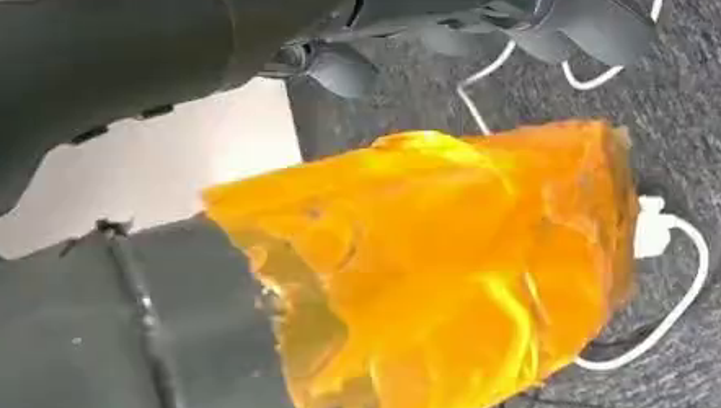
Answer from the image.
1. I'd like to know the distance between the surface at column 636, row 407 and the surface at column 702, row 110. Round it.
30 centimeters.
2. How far is the surface at column 702, row 110 from where the picture was taken? Round it.
61 centimeters.
3. Range to the surface at column 687, row 366? Round it.
61 centimeters.
4. Please report the distance between the lens and the surface at column 601, row 84. Round it.
71 centimeters.
5. Give me the range from the camera to the surface at column 486, row 95. Round it.
85 centimeters.
6. Using depth, how far is the surface at column 486, row 95 from the surface at column 601, row 84? Round it.
18 centimeters.
7. Find the distance between the surface at column 452, row 85 and the camera. Round it.
91 centimeters.
8. Give the depth of the surface at column 636, row 407 relative to the camera. Round it.
66 centimeters.
